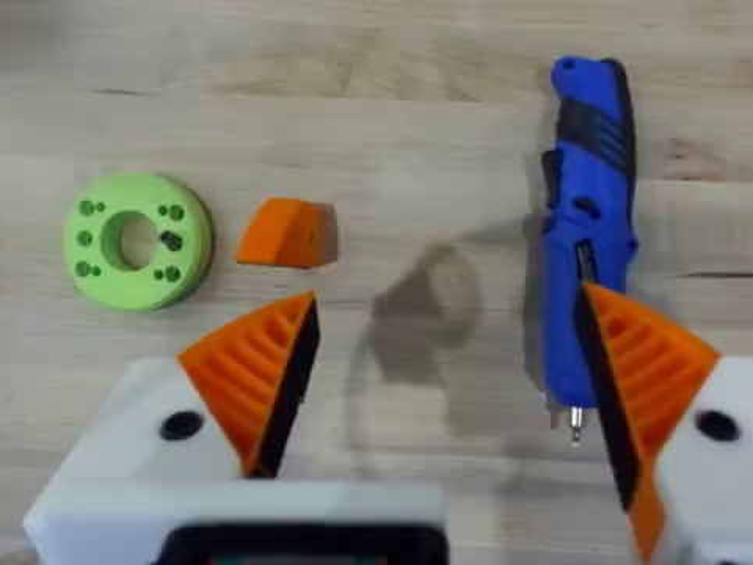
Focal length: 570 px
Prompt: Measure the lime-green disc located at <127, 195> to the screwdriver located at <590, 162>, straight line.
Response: About 28 centimeters

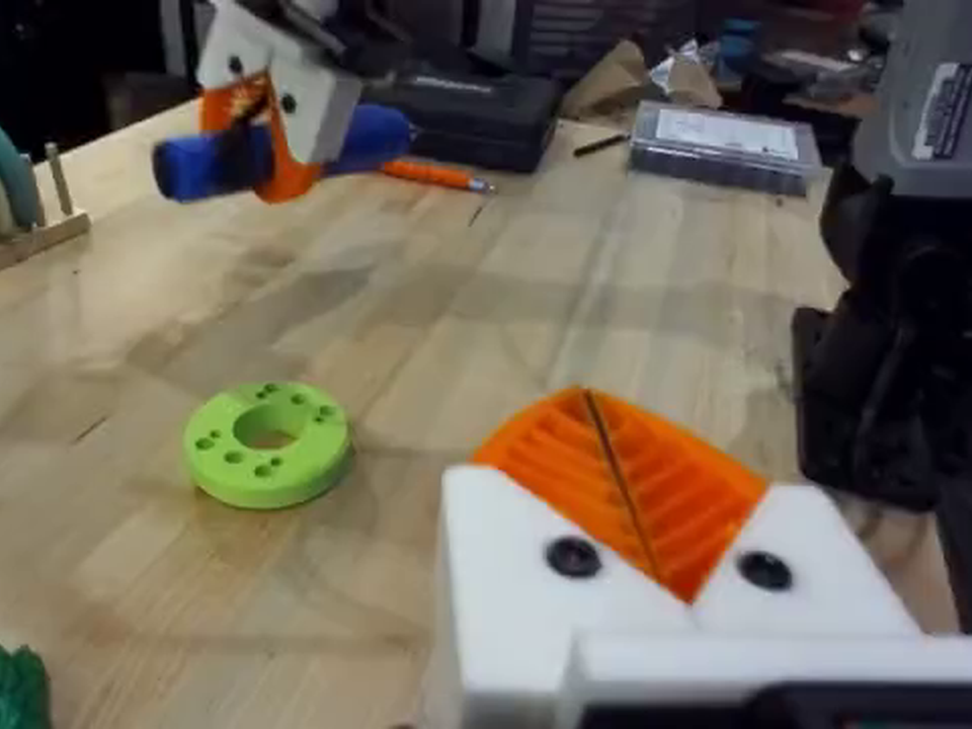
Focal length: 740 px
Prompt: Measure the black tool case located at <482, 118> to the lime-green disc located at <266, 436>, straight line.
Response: About 48 centimeters

